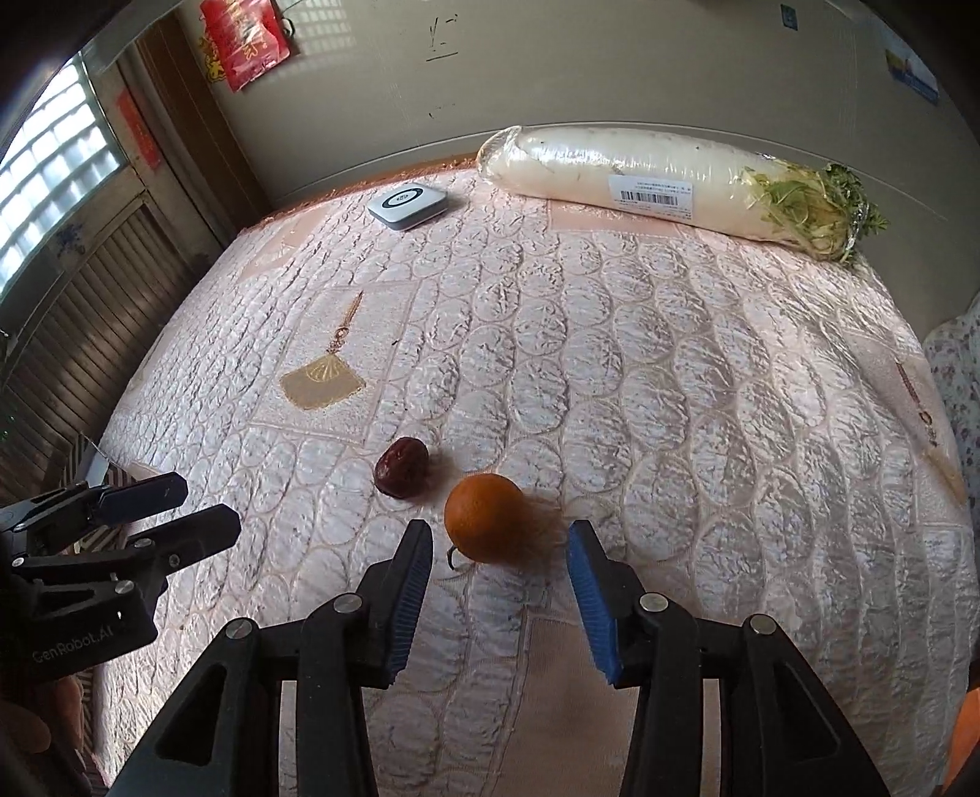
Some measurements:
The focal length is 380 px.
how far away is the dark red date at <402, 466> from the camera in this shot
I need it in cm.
Around 15.6cm.

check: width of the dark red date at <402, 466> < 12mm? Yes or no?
no

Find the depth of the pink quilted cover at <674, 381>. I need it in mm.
Its depth is about 166mm.

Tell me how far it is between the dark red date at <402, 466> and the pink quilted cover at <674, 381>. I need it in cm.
Looks like 13.2cm.

